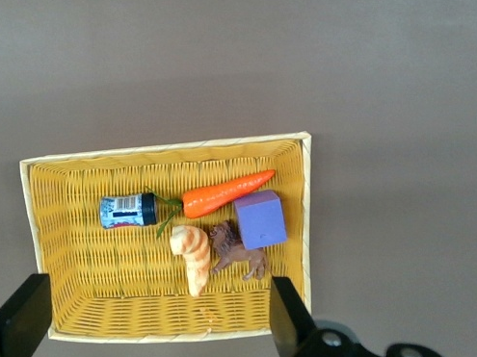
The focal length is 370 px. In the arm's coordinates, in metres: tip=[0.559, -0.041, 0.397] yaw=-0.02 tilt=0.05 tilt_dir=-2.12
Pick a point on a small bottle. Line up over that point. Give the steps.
Small bottle: at (130, 210)
Where the gripper would land: (185, 152)
Gap right in the image ≈ -0.077 m
Gap up in the image ≈ -0.083 m
Image right, in the arm's axes = (cos(yaw), sin(yaw)) = (cos(-0.02), sin(-0.02)) = (1.000, -0.020)
Image up, in the arm's axes = (-sin(yaw), cos(yaw)) = (0.020, 1.000)
Move = gap right · image right + gap up · image up = -0.077 · (1.000, -0.020) + (-0.083) · (0.020, 1.000) = (-0.079, -0.081) m
New position = tip + move = (0.559, -0.041) + (-0.079, -0.081) = (0.480, -0.122) m
Distance to move = √((-0.079)² + (-0.081)²) = 0.113 m
Lined up already (within 0.02 m)? 0.113 ≥ 0.02, so no
